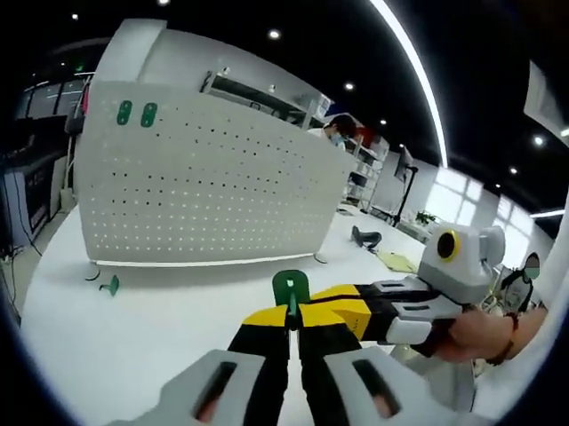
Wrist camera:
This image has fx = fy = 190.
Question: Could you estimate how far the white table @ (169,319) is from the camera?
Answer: approximately 0.240 metres

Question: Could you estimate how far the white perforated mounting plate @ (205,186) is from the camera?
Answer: approximately 0.346 metres

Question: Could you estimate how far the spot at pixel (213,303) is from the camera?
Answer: approximately 0.323 metres

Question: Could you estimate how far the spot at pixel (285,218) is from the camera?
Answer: approximately 0.510 metres

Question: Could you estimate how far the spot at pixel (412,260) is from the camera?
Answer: approximately 0.925 metres

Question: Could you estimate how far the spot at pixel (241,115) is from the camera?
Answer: approximately 0.321 metres

